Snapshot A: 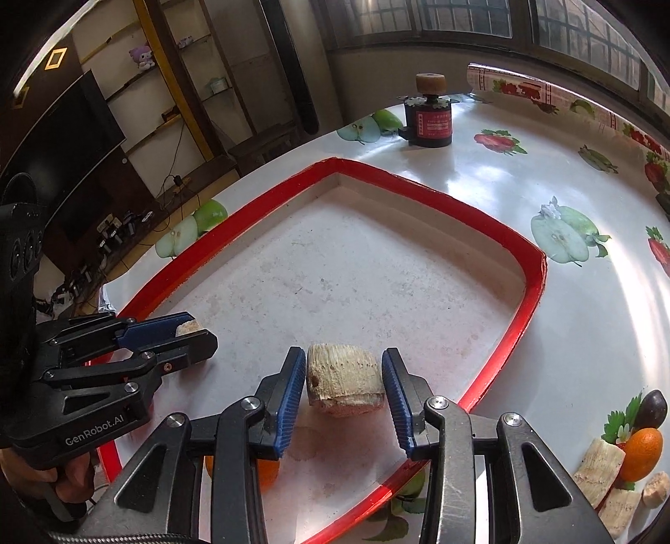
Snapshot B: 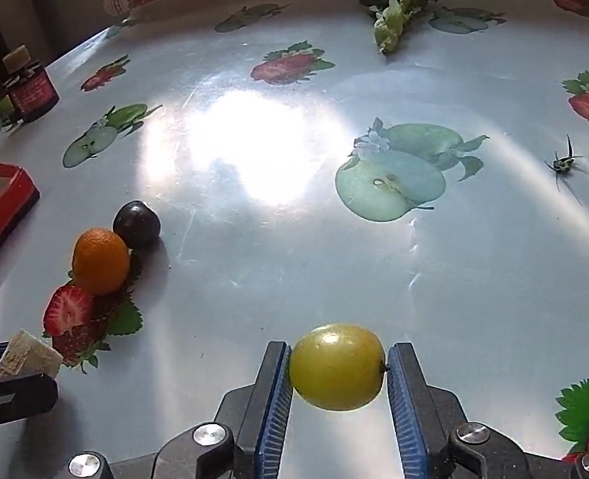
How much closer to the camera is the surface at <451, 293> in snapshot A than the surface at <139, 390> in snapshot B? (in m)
0.025 m
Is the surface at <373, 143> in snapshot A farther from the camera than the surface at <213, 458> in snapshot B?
yes
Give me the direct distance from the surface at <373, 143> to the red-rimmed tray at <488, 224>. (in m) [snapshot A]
0.204 m
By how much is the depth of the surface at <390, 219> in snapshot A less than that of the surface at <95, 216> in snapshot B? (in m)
0.072 m
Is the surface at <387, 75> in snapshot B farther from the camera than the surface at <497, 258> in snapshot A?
yes
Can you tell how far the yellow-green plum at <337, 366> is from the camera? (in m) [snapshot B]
0.108 m
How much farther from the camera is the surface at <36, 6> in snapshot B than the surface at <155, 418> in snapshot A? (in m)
1.484 m
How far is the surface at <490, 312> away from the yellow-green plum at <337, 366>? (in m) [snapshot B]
0.089 m
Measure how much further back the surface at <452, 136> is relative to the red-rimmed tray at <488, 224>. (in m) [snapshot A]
0.130 m
